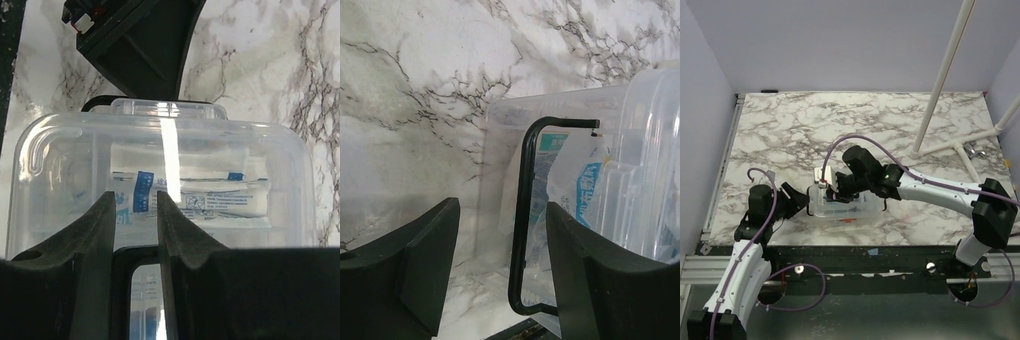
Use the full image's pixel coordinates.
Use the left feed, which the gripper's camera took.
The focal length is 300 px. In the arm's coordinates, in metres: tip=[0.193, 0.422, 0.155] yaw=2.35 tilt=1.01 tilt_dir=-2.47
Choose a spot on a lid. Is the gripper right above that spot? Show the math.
Lid: pixel (247, 146)
Going straight down, the gripper lands at: (133, 198)
Gap right in the image ≈ 0.068 m
Gap up in the image ≈ 0.030 m
Image right, in the arm's axes = (cos(yaw), sin(yaw)) = (cos(2.35), sin(2.35)) = (-0.703, 0.711)
Image up, in the arm's axes = (-sin(yaw), cos(yaw)) = (-0.711, -0.703)
Move = gap right × image right + gap up × image up = 0.068 × (-0.703, 0.711) + 0.030 × (-0.711, -0.703) = (-0.069, 0.027) m
Target = tip + move = (0.193, 0.422) + (-0.069, 0.027) = (0.124, 0.449) m
Length of the move = √((-0.069)² + 0.027²) = 0.074 m
Lined up (within 0.02 m)? 0.074 ≥ 0.02, so no
